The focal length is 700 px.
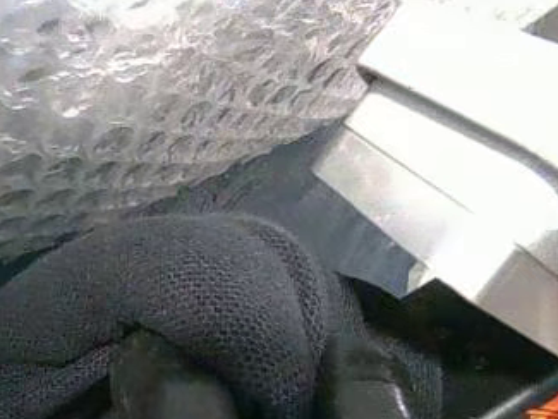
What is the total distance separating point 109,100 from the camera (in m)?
0.103

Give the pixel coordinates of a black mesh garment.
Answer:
(189, 316)

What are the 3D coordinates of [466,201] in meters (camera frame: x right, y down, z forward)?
(0.023, -0.001, 0.090)

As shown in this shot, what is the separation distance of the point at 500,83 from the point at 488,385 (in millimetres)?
49

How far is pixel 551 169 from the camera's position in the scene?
3.36 inches

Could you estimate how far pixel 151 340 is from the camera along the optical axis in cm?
8.1

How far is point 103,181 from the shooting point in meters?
0.126

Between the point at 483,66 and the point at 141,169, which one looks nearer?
the point at 483,66

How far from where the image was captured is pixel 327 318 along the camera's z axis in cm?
8.6

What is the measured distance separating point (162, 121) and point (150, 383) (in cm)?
5.7

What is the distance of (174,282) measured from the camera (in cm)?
8.0

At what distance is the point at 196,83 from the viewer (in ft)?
0.373

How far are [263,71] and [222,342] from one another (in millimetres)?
60

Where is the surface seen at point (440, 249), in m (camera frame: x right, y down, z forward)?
(0.020, 0.005, 0.091)

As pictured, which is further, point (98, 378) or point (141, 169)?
point (141, 169)

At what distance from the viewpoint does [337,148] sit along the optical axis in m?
0.115

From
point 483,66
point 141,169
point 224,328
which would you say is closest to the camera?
point 224,328

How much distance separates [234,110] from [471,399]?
64 mm
